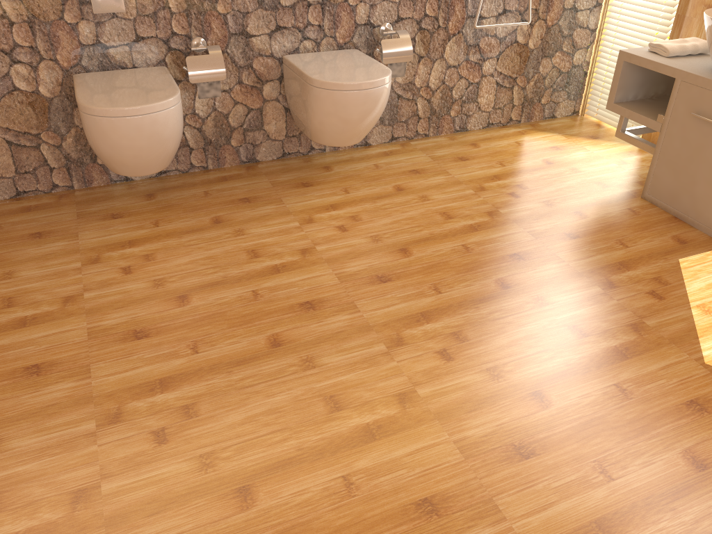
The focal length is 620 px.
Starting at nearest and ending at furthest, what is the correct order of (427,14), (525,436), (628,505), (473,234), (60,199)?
(628,505), (525,436), (473,234), (60,199), (427,14)

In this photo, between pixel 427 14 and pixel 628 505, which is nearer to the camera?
pixel 628 505

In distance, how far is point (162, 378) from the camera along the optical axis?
69.0 inches

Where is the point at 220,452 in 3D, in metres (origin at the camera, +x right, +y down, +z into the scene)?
(-0.34, 0.46, 1.53)

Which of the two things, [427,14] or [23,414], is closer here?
[23,414]

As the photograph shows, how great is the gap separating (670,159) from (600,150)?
0.67 metres

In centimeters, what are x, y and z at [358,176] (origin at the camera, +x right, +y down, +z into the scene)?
(1, -43, 292)

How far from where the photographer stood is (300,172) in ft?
9.68

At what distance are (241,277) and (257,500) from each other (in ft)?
3.08

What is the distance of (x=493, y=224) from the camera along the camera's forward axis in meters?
2.54

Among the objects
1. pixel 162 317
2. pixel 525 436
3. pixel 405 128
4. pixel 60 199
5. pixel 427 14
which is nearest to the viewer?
pixel 525 436

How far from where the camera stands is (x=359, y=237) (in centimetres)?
244

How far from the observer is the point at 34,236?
7.90ft

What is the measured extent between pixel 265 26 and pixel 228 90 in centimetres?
32

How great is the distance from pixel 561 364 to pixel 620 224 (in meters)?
1.00

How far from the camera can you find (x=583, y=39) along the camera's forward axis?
3398mm

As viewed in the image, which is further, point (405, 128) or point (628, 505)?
point (405, 128)

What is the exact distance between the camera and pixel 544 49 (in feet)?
10.9

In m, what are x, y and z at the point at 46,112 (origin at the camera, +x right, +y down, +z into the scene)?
(-1.27, -0.63, 2.53)

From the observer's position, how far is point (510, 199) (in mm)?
2739

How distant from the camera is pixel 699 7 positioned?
286cm

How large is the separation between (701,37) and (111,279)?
9.20 ft

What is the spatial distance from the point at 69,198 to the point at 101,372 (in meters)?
1.21
